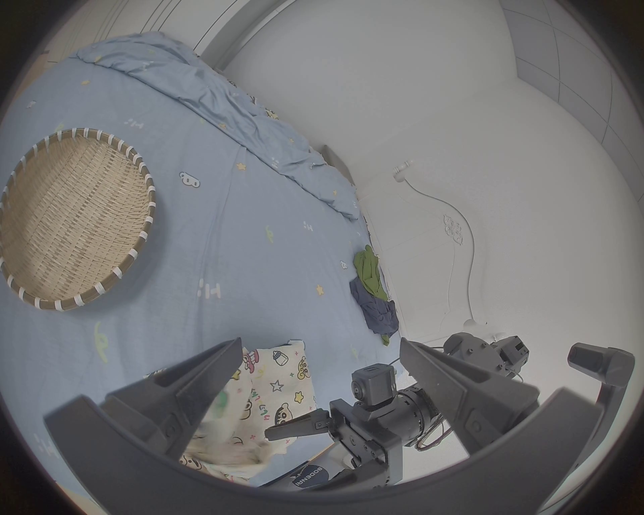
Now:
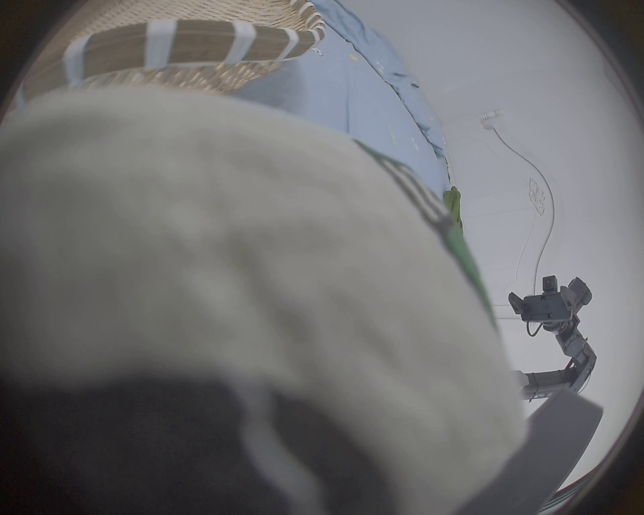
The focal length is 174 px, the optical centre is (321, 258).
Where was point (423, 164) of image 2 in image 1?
[319, 240]
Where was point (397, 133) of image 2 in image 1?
[280, 227]
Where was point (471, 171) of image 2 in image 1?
[389, 222]
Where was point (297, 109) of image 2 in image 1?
[163, 261]
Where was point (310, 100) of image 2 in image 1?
[174, 248]
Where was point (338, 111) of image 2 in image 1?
[200, 244]
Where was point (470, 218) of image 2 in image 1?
[395, 265]
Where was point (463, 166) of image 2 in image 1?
[382, 220]
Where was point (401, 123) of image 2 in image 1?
[290, 213]
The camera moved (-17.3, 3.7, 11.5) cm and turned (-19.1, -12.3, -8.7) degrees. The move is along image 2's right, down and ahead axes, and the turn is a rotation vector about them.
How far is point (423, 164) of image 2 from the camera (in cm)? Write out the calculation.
Match in image 1: (319, 240)
Lens distortion: too large to triangulate
Depth ≈ 46.8 cm
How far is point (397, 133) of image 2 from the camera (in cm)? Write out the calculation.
Match in image 1: (280, 227)
Lens distortion: too large to triangulate
Depth ≈ 34.2 cm
